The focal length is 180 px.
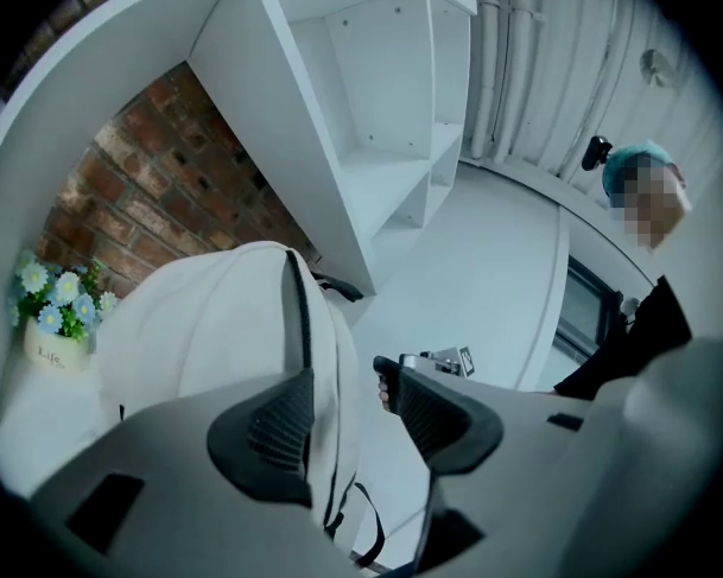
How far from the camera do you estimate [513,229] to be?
35.88 inches

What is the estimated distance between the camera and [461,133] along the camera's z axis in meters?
0.473

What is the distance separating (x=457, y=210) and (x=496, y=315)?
2.321ft

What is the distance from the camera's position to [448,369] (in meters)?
0.269

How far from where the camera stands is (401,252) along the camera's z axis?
2.077ft

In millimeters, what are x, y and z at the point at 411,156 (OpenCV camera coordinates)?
(134, -357, 405)

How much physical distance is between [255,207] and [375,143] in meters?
0.385

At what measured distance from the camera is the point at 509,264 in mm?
847

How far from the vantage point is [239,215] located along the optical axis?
38.2 centimetres

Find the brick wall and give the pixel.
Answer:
(135, 180)

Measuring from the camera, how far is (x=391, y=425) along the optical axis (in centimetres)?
59.5

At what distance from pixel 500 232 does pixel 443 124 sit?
774 mm

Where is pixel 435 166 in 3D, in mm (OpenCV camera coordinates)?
(326, -539, 665)

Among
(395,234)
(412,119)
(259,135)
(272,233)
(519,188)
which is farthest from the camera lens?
(519,188)

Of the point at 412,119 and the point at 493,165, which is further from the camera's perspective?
the point at 493,165

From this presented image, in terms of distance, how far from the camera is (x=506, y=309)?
2.540 feet

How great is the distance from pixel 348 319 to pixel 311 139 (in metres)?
0.516

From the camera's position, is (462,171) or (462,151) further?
(462,171)
